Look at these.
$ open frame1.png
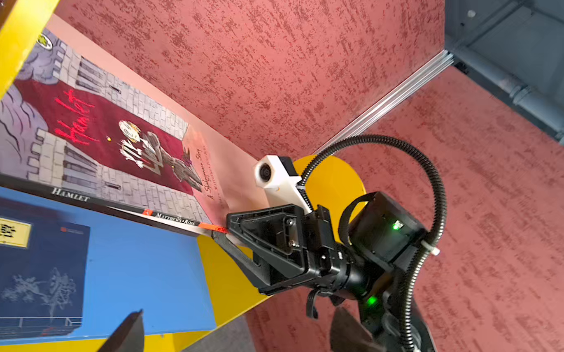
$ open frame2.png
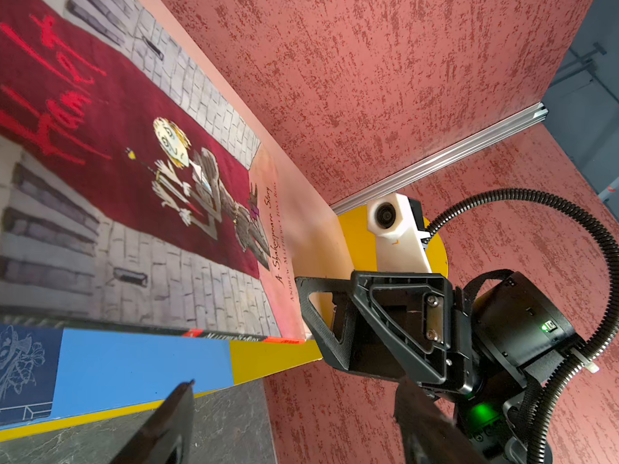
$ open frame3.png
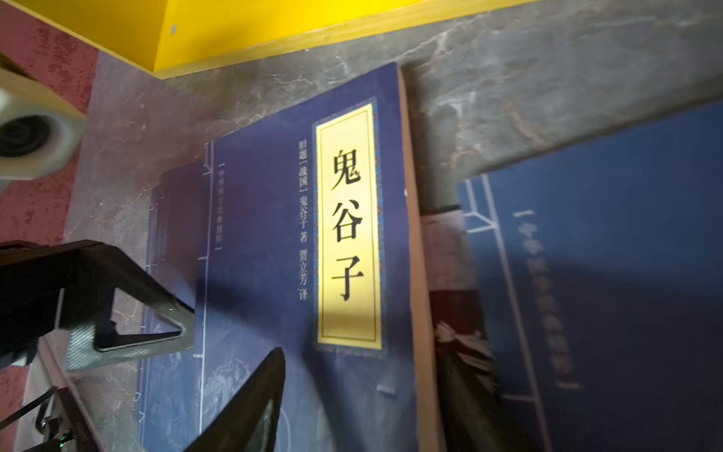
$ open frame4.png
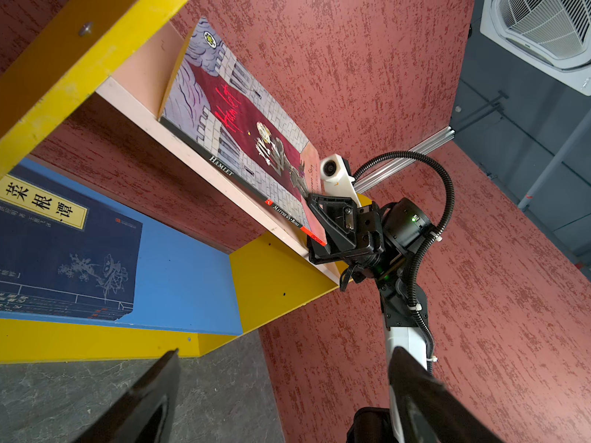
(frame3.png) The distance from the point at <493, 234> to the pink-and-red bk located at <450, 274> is 2.3 cm.
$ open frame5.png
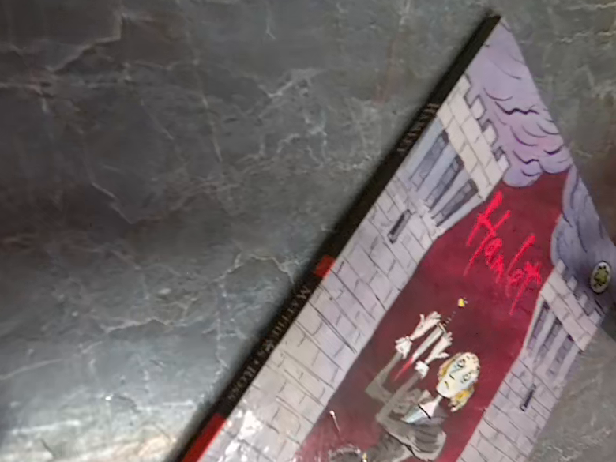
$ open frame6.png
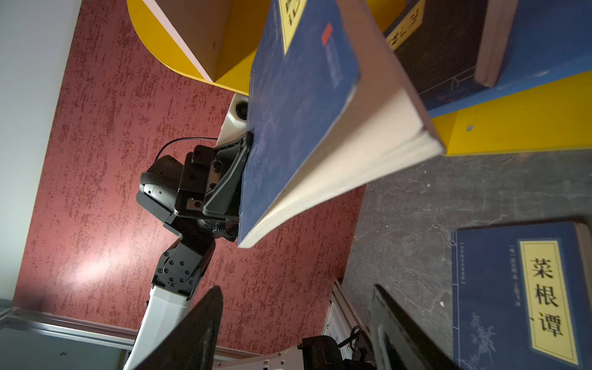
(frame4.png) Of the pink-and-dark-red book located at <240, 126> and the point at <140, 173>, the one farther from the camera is the point at <140, 173>.
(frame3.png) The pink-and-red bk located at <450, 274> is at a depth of 10.0 cm.
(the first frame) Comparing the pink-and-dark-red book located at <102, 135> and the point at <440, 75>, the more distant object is the point at <440, 75>.
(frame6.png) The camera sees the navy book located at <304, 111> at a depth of 7.7 cm.
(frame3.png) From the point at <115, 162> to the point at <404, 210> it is 41.3 cm.
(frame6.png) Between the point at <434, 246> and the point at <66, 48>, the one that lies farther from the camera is the point at <66, 48>.
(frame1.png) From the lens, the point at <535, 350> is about 68.8 cm away.
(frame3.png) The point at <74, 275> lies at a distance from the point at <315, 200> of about 14.3 cm.
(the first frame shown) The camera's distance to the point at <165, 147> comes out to 26.5 cm.
